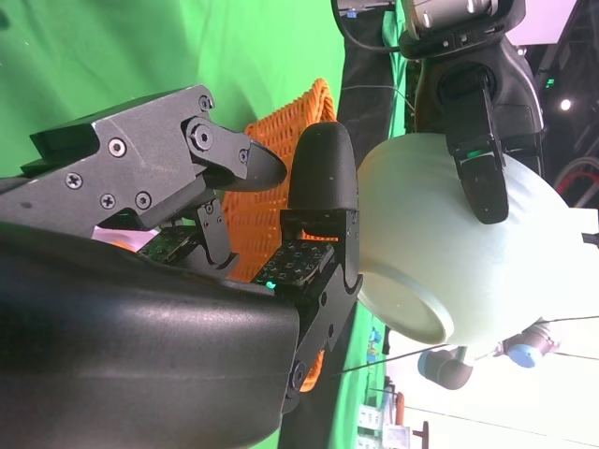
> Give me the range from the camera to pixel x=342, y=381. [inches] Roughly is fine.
33 inches.
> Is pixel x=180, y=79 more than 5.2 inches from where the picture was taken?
Yes.
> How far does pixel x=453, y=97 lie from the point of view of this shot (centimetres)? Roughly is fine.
25 centimetres.
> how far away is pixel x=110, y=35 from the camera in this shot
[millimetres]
212 millimetres.
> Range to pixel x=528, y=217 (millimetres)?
226 millimetres.
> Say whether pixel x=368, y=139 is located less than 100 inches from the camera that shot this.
Yes.
